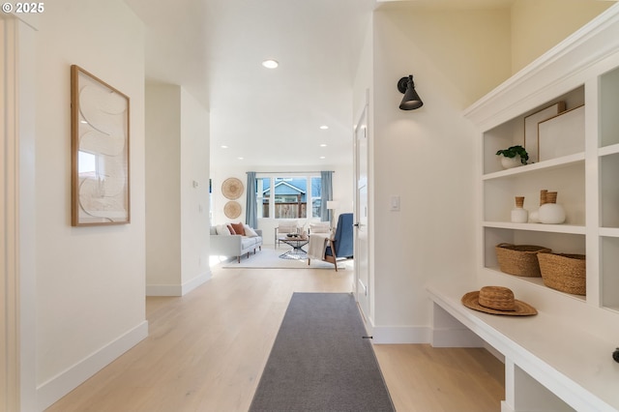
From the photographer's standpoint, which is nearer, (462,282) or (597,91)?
(597,91)

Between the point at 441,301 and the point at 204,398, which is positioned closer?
the point at 204,398

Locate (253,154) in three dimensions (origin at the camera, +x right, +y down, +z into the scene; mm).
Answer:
(-1462, -1360, 7492)

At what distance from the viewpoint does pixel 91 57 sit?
185 centimetres

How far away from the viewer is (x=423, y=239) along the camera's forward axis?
2.24 meters

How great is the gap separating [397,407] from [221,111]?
4.19 m

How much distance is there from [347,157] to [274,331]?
6097 millimetres

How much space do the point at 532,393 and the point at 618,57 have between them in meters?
1.52

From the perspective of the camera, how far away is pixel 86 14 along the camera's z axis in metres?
1.81

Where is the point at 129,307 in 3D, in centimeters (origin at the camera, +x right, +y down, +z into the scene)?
(-138, 77, 218)

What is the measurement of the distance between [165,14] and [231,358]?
265 centimetres

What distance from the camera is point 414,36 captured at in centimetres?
227

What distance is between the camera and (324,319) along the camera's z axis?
278 centimetres

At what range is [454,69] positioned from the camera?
7.45 feet

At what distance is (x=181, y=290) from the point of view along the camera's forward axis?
3533mm

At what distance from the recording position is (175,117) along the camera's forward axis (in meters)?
3.53

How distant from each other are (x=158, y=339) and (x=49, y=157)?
5.16ft

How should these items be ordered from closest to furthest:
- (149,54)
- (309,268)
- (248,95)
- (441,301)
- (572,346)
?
(572,346) < (441,301) < (149,54) < (248,95) < (309,268)

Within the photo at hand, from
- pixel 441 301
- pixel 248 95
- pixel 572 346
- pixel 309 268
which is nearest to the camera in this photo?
pixel 572 346

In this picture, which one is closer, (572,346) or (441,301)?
(572,346)

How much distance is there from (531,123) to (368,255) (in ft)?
4.95

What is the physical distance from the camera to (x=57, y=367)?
159 centimetres

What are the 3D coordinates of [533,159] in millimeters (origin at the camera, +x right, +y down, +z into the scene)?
(1522, -319, 1938)
